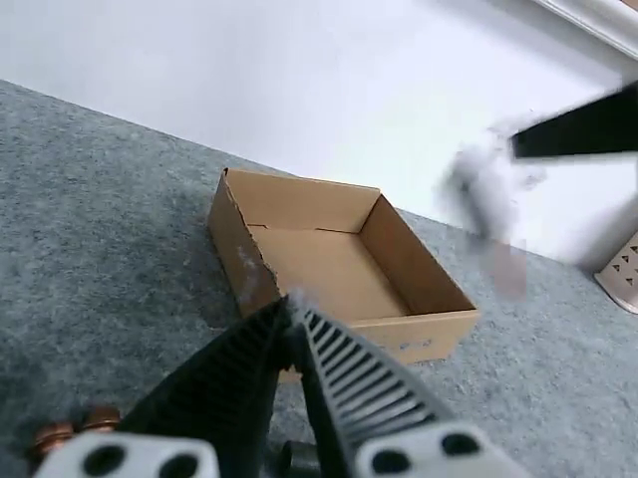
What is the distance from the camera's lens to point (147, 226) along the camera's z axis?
1.064 feet

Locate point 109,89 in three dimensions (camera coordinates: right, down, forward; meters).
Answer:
(-0.190, -0.137, 0.413)

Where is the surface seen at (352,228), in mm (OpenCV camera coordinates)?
(32, -10, 415)

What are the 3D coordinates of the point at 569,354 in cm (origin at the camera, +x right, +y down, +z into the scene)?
(23.5, 10.7, 42.0)

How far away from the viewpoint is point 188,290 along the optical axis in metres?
0.292

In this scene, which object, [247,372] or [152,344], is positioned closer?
[247,372]

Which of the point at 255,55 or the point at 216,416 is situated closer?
the point at 216,416

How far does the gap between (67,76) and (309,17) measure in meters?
0.221

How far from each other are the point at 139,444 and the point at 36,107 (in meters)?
0.404

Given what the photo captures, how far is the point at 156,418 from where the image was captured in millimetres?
84

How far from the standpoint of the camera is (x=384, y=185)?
510 millimetres

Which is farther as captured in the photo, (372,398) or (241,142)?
(241,142)

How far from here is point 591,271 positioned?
620 mm

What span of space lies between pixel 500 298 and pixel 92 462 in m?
0.442

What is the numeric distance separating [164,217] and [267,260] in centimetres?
8.4

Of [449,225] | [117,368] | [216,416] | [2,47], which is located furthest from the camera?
[449,225]

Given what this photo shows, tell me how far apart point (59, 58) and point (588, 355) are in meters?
0.555

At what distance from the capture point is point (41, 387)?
0.680ft

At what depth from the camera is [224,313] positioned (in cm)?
28.8

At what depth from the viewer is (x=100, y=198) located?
32.7 centimetres

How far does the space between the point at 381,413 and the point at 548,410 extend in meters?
0.317

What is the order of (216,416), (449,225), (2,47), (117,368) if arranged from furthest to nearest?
(449,225)
(2,47)
(117,368)
(216,416)

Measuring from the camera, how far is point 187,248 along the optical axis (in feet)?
1.062
